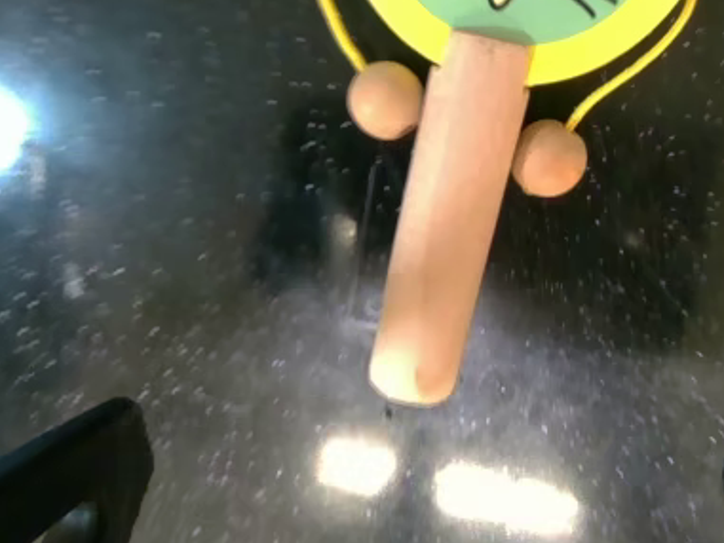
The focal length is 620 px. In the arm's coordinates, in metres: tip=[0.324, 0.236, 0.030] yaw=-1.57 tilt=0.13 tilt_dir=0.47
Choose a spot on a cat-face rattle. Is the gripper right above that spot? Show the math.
Cat-face rattle: pixel (477, 109)
Where the gripper would land: (448, 406)
Error right in the picture ≈ 0.003 m
Error up in the picture ≈ 0.048 m
Picture right, in the arm's axes = (cos(yaw), sin(yaw)) = (cos(-1.57), sin(-1.57)) = (0.001, -1.000)
Picture up, in the arm's axes = (-sin(yaw), cos(yaw)) = (1.000, 0.001)
Move = error right · picture right + error up · picture up = 0.003 · (0.001, -1.000) + 0.048 · (1.000, 0.001) = (0.048, -0.003) m
Goal = tip + move = (0.324, 0.236) + (0.048, -0.003) = (0.372, 0.233) m
Distance to move = √(0.048² + (-0.003)²) = 0.048 m
Lined up (within 0.02 m)? 0.048 ≥ 0.02, so no
